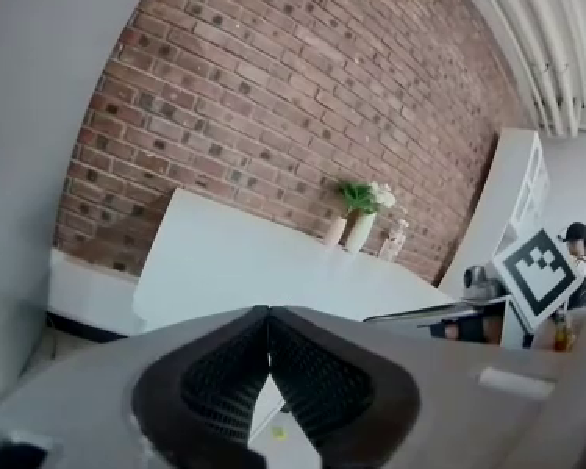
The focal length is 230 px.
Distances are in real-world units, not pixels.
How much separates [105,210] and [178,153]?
0.33 meters

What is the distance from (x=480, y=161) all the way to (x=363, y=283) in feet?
4.91

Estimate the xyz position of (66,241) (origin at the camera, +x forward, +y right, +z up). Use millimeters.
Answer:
(637, -804, -62)

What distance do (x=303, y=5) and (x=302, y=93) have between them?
1.146 feet

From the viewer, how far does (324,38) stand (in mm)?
707

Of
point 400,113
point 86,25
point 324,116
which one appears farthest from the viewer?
point 400,113

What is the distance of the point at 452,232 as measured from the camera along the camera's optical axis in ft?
5.09

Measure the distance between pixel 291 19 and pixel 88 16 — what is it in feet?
2.19

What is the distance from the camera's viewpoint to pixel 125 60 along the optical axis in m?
0.49

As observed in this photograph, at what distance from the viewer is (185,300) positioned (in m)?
0.28

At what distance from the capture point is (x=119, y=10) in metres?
0.33

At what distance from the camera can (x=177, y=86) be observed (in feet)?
1.96

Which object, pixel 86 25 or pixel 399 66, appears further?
pixel 399 66

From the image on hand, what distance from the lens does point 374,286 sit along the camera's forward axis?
2.392 feet

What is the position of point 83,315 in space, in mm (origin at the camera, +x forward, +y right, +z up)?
(726, -806, -358)

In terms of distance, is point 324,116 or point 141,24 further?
point 324,116

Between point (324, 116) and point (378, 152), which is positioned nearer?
point (324, 116)

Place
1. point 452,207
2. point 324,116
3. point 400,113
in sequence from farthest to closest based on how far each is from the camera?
1. point 452,207
2. point 400,113
3. point 324,116

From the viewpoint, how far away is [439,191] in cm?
131.8

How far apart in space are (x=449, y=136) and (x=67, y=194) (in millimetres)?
1844

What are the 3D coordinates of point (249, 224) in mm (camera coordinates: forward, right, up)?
(759, -142, 31)

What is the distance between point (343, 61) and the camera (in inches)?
30.53

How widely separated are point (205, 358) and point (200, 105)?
78.9cm
